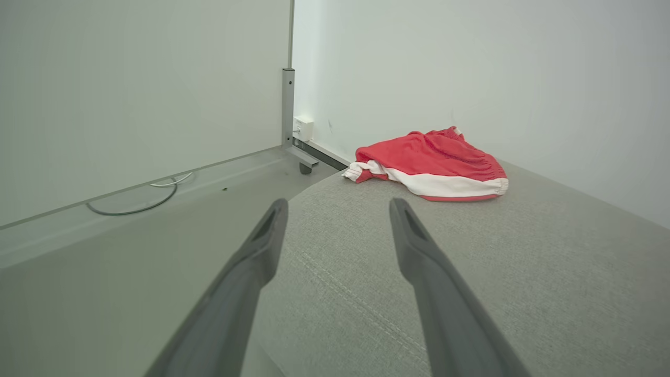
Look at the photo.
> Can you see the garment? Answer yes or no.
yes
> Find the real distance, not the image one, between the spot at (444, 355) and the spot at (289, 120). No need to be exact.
99 centimeters
